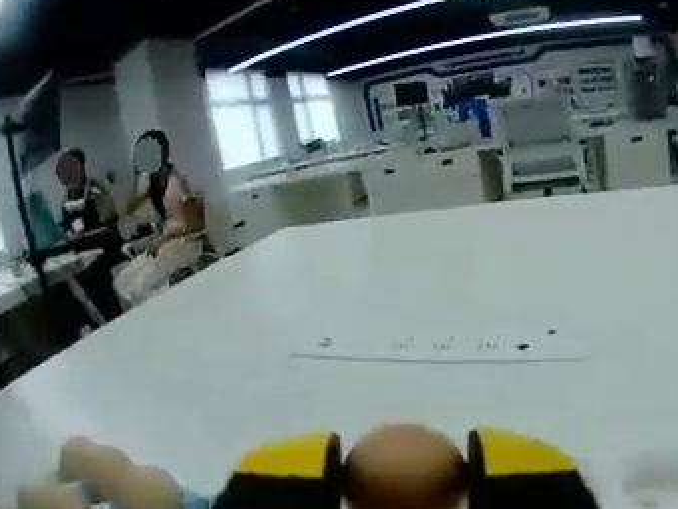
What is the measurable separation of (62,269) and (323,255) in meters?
1.671

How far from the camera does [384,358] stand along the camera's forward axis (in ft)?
1.229

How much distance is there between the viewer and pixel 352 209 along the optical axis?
392.9 centimetres

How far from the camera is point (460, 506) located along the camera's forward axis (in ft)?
0.314

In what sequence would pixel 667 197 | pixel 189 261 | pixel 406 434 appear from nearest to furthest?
pixel 406 434 → pixel 667 197 → pixel 189 261

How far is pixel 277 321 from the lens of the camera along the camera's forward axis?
0.528m

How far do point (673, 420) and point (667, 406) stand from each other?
0.046ft

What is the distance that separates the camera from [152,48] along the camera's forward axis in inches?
143.95

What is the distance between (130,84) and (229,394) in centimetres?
451.9

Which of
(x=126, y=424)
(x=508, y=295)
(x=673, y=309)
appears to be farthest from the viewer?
(x=508, y=295)

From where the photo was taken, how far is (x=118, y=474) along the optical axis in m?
0.212

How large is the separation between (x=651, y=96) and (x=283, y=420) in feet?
10.256

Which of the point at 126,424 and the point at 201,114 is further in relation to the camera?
the point at 201,114

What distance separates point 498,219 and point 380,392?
1.680 ft

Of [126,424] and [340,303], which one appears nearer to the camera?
[126,424]

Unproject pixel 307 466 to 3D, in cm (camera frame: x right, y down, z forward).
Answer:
(-0.9, 4.9, 8.8)

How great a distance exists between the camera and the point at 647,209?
0.566 meters

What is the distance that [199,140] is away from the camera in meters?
4.309

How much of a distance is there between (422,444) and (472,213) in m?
0.767

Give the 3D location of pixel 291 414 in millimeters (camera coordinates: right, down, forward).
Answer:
(-42, 130, 324)

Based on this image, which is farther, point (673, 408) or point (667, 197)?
point (667, 197)

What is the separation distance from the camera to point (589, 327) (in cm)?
31.7

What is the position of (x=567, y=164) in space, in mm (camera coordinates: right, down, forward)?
(1260, -506, 2034)
